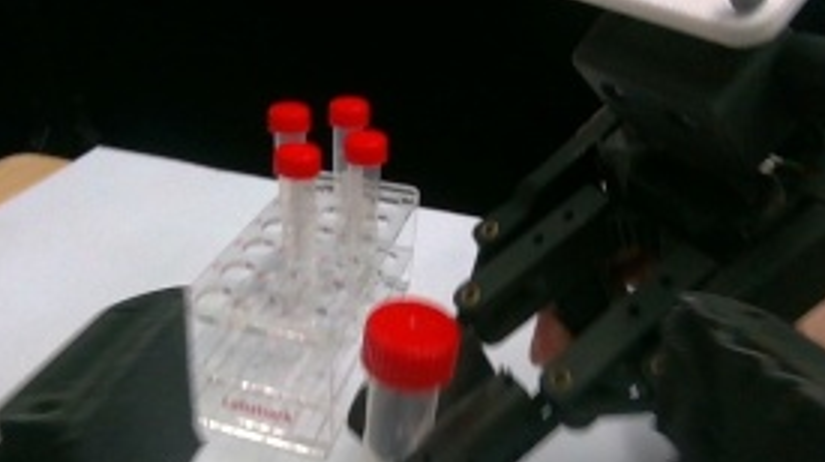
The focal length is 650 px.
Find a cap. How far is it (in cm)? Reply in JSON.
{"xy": [412, 328], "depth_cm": 14.5}
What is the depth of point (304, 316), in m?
0.30
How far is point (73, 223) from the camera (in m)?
0.49
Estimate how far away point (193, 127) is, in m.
1.21
